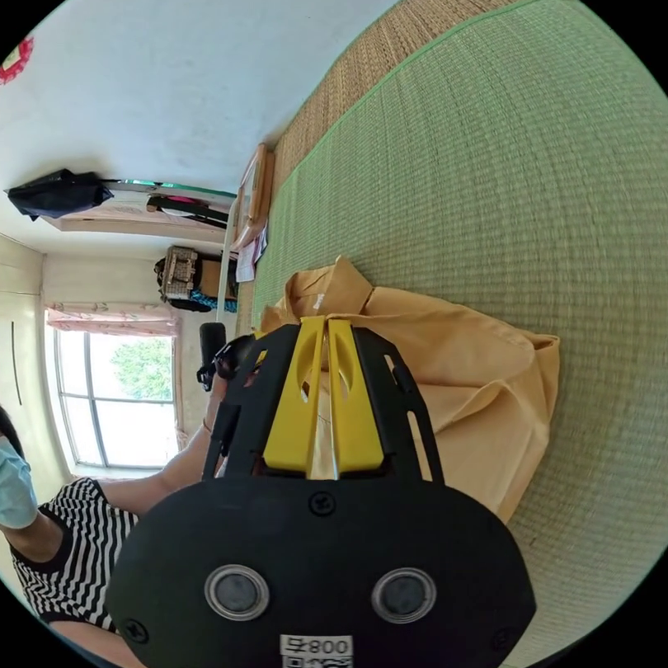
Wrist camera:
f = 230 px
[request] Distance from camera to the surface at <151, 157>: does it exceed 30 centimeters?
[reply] yep
